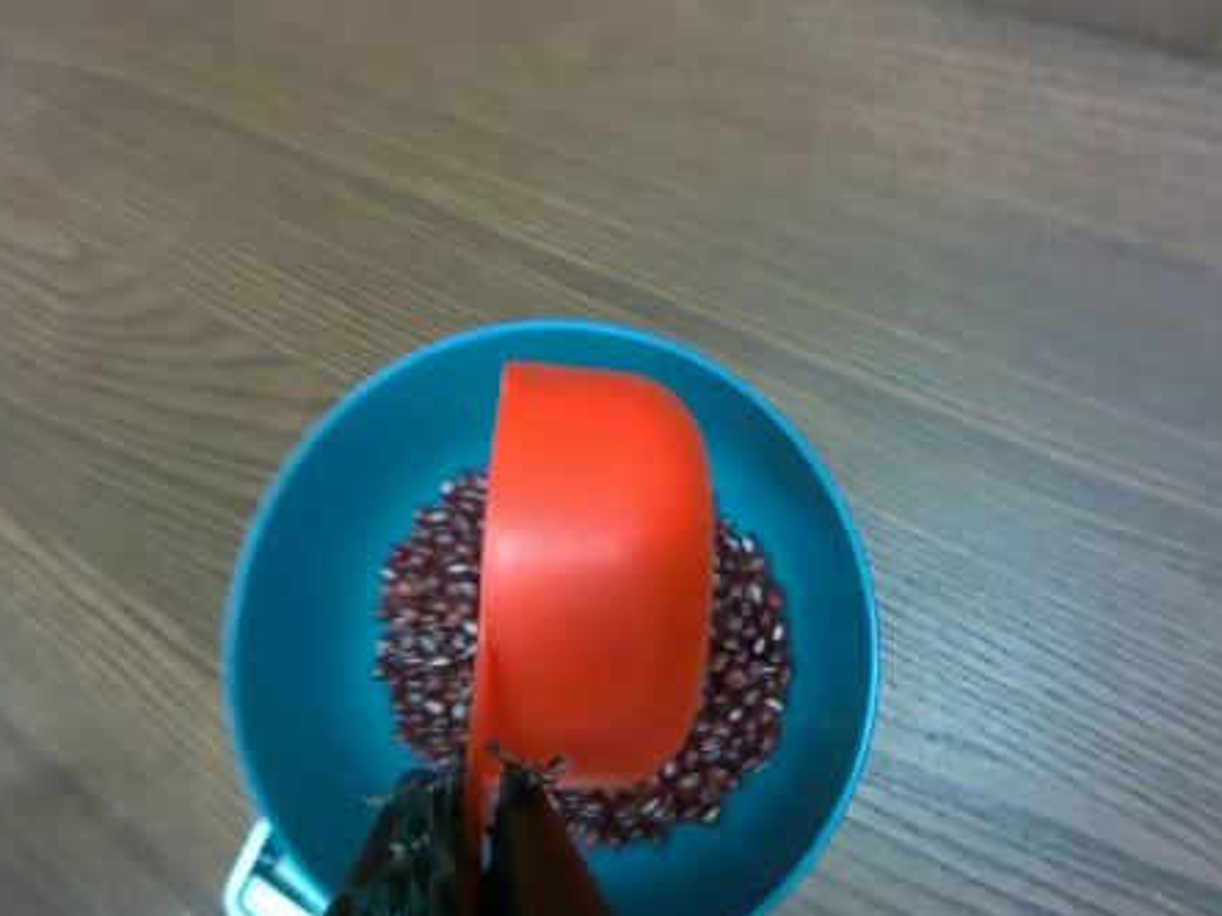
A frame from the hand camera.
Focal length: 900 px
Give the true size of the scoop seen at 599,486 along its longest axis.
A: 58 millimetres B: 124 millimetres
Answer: A
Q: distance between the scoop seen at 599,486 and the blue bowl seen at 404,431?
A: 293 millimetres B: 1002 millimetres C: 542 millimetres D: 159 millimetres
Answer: D
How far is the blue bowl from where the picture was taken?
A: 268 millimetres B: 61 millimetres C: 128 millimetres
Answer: A
